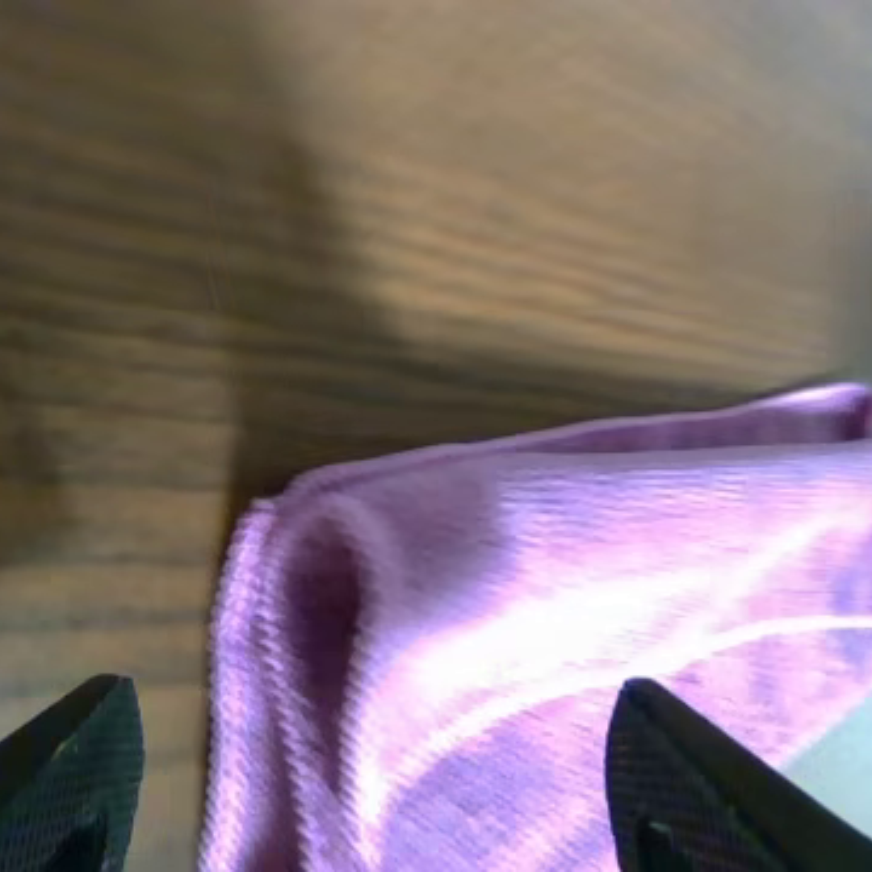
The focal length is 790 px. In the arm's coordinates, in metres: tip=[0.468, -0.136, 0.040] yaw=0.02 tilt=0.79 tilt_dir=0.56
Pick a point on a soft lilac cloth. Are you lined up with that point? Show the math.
Soft lilac cloth: pixel (713, 553)
Where the gripper would land if lowered vertically: (173, 620)
Gap right in the image ≈ 0.149 m
Gap up in the image ≈ -0.006 m, ignoring height (the point only appears above the landing spot because of the viewpoint)
Image right, in the arm's axes = (cos(yaw), sin(yaw)) = (cos(0.02), sin(0.02)) = (1.000, 0.020)
Image up, in the arm's axes = (-sin(yaw), cos(yaw)) = (-0.020, 1.000)
Move = gap right × image right + gap up × image up = 0.149 × (1.000, 0.020) + (-0.006) × (-0.020, 1.000) = (0.149, -0.003) m
Goal = tip + move = (0.468, -0.136) + (0.149, -0.003) = (0.617, -0.139) m
Distance to move = √(0.149² + (-0.003)²) = 0.149 m
Lined up (within 0.02 m)? 0.149 ≥ 0.02, so no
